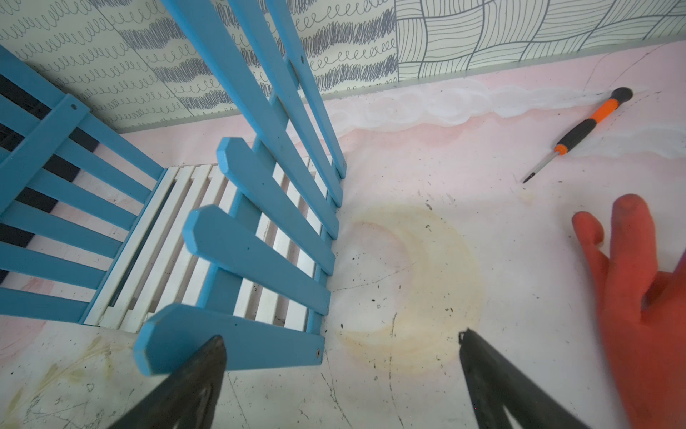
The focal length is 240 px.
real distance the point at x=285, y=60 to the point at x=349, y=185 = 15 cm
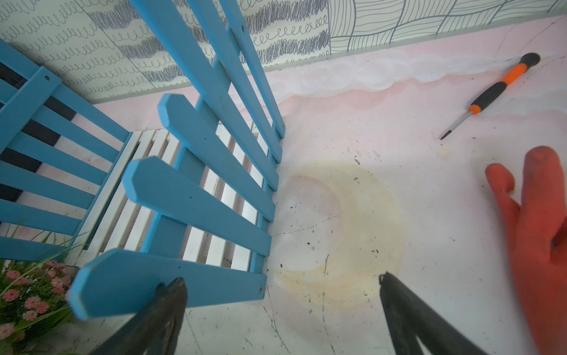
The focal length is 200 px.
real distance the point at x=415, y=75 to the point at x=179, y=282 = 34 cm
